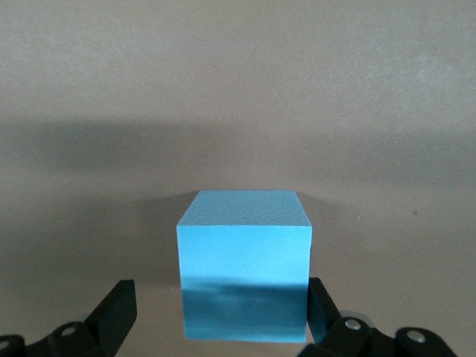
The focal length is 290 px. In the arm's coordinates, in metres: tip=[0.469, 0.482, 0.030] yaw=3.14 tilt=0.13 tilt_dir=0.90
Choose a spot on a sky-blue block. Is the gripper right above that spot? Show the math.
Sky-blue block: at (243, 239)
Spot straight below the gripper: (220, 284)
Error right in the picture: about 0.015 m
Error up in the picture: about 0.040 m
Picture right, in the arm's axes = (cos(yaw), sin(yaw)) = (cos(3.14), sin(3.14)) = (-1.000, 0.002)
Picture up, in the arm's axes = (-sin(yaw), cos(yaw)) = (-0.002, -1.000)
Move = error right * picture right + error up * picture up = 0.015 * (-1.000, 0.002) + 0.040 * (-0.002, -1.000) = (-0.015, -0.040) m
Target = tip + move = (0.469, 0.482) + (-0.015, -0.040) = (0.454, 0.442) m
Distance to move = sqrt((-0.015)^2 + (-0.040)^2) = 0.043 m
Lined up (within 0.02 m)? 0.043 >= 0.02, so no
